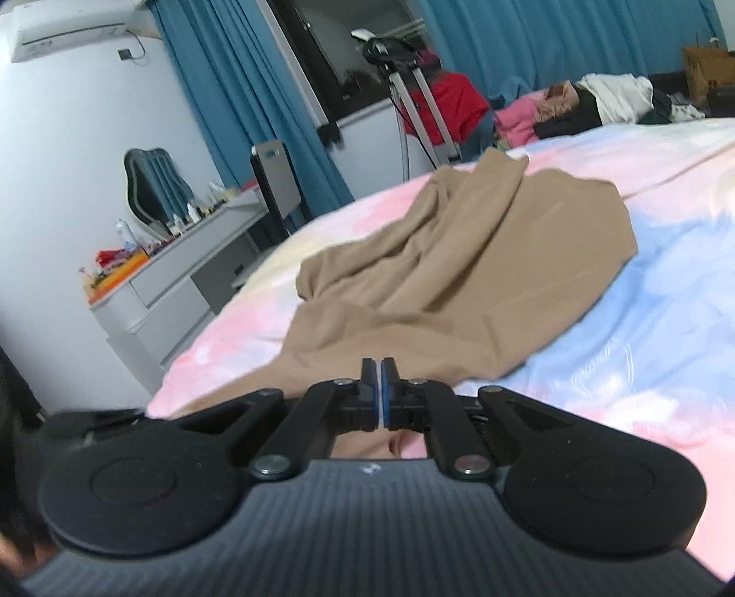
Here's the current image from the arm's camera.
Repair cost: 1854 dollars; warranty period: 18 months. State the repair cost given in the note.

The repair cost is 1854 dollars.

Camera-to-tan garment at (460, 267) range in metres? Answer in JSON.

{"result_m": 0.324}

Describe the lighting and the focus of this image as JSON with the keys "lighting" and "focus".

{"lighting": "bright and even indoors", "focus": "mostly clear, with a blurry patch at the lower left edge"}

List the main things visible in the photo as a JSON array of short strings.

["black gripper", "tan garment", "bed with pastel bedding", "blue curtains", "window", "air conditioner", "white dressing table", "mirror", "chair", "pile of clothes"]

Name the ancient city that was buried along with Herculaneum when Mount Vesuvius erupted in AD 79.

Pompeii

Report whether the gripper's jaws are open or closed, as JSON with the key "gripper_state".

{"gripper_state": "closed"}

